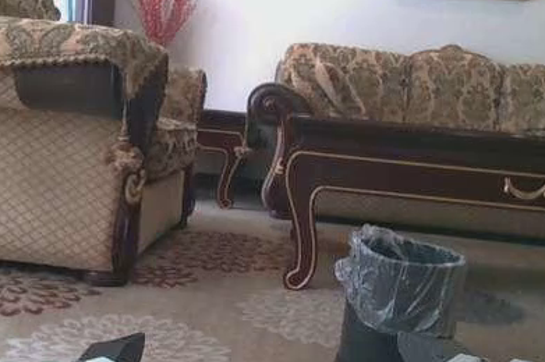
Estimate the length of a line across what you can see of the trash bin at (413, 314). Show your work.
True size ≈ 20.0 cm
Endpoints: (346, 302), (454, 322)
Apparent size = √((454 − 346)² + (322 − 302)²) = 110 px
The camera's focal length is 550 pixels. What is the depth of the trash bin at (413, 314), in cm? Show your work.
Distance = focal length × true size / apparent size = 550 × 20.0 / 110 = 100.0 cm
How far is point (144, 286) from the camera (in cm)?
155.6
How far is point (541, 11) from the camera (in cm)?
338.1
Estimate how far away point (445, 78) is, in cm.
322.9
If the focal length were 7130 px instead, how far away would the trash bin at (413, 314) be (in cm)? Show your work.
Distance = focal length × true size / apparent size = 7130 × 20.0 / 110 = 1296.4 cm
